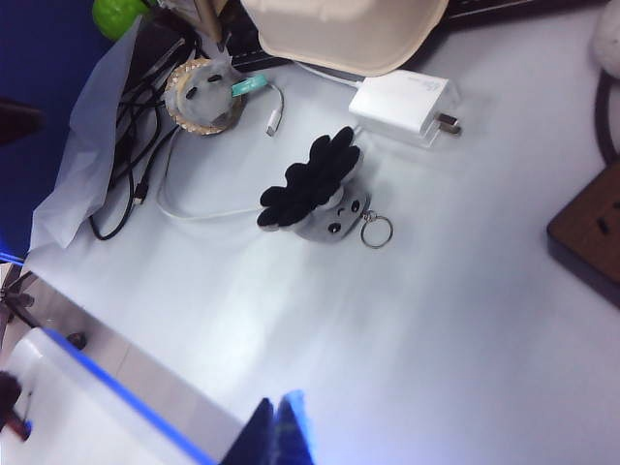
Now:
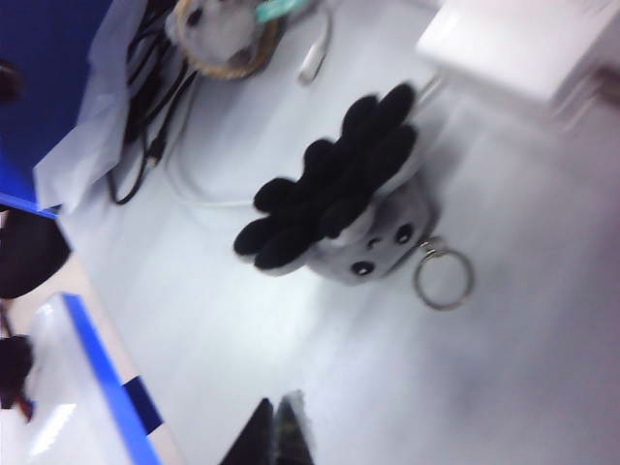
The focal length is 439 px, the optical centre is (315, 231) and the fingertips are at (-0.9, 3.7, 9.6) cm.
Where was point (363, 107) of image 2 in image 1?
[322, 141]
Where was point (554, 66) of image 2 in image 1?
[419, 114]
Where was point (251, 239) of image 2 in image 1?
[271, 216]
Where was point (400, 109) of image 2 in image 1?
[346, 139]
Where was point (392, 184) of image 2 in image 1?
[348, 177]
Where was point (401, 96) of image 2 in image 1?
[346, 133]
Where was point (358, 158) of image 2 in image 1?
[327, 165]
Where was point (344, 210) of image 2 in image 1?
[328, 188]
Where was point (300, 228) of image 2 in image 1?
[301, 204]
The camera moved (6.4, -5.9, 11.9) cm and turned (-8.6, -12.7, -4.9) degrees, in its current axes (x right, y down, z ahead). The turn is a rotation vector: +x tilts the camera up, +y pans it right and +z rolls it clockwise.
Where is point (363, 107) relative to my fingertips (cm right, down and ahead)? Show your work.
Match in image 1: (322, 141)
Lens distortion: small
Corrected for the turn = (322, 141) rotated by (8.6, 12.7, 4.9) degrees = (435, 71)
Shift in x = 435 - 363 = 72 px
Pixels from centre = 435 - 315 = 120 px
Depth = (focal length * move right - pixels from centre * move ahead) / shift = (439 * 6.4 - 120 * 11.9) / 72 = (2809.6 - 1428) / 72 = 1381.6 / 72 = 19.2 cm
Right of the camera = (x - centre x) * depth / focal length = (363 - 315) * 19.2 / 439 = 2.1 cm
Down from the camera = (y - centre y) * depth / focal length = (107 - 231) * 19.2 / 439 = -5.4 cm
From the fingertips = (right, down, depth) - fingertips = (2.1, -5.4, 19.2) - (-0.9, 3.7, 9.6) = (3.0, -9.1, 9.6) cm
Between the fingers? no
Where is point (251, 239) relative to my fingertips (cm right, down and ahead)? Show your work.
Match in image 1: (271, 216)
Lens distortion: small
Corrected for the turn = (271, 216) rotated by (8.6, 12.7, 4.9) degrees = (373, 149)
Shift in x = 373 - 251 = 122 px
Pixels from centre = 373 - 315 = 58 px
Depth = (focal length * move right - pixels from centre * move ahead) / shift = (439 * 6.4 - 58 * 11.9) / 122 = (2809.6 - 690.2) / 122 = 2119.4 / 122 = 17.4 cm
Right of the camera = (x - centre x) * depth / focal length = (251 - 315) * 17.4 / 439 = -2.5 cm
Down from the camera = (y - centre y) * depth / focal length = (239 - 231) * 17.4 / 439 = 0.3 cm
From the fingertips = (right, down, depth) - fingertips = (-2.5, 0.3, 17.4) - (-0.9, 3.7, 9.6) = (-1.6, -3.4, 7.8) cm
Between the fingers? no
